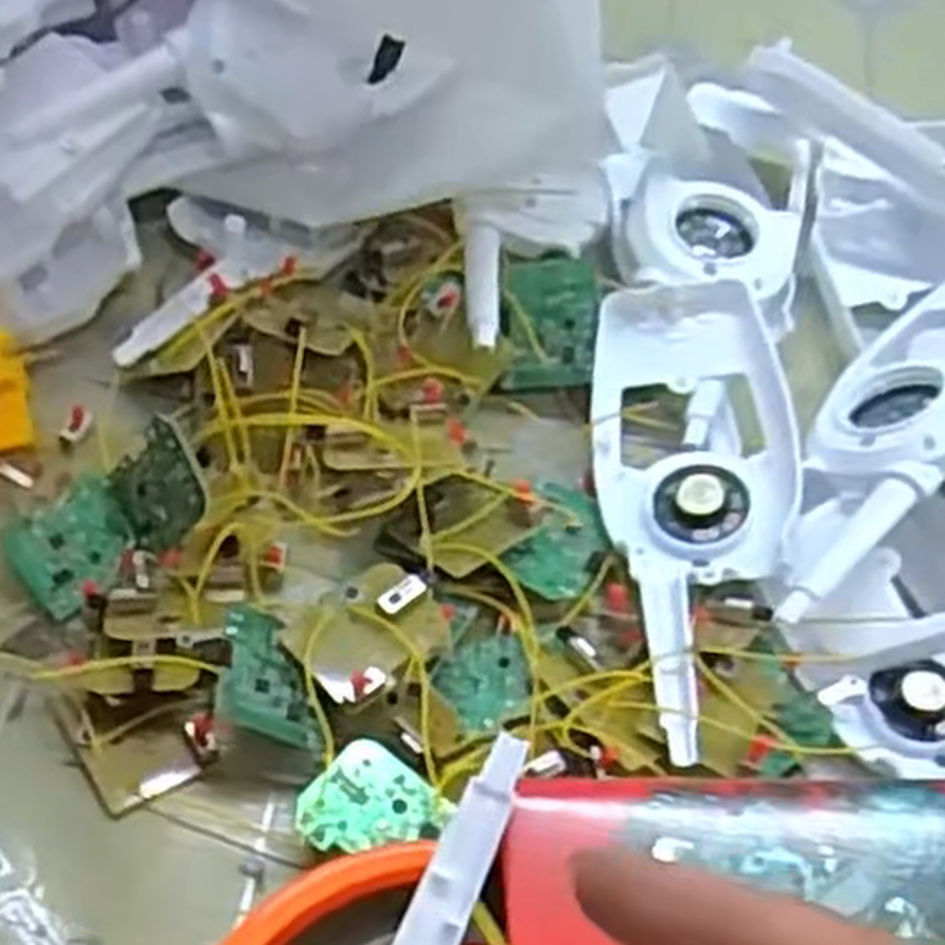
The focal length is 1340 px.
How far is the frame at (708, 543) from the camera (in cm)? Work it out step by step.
Opposite edges: (671, 285), (696, 766)
Real size ~ 14.4 cm
Size in pixels = sqrt((696 - 671)**2 + (766 - 285)**2) = 482 px
Distance = focal length * real size / size in pixels = 1340 * 14.4 / 482 = 40.0 cm
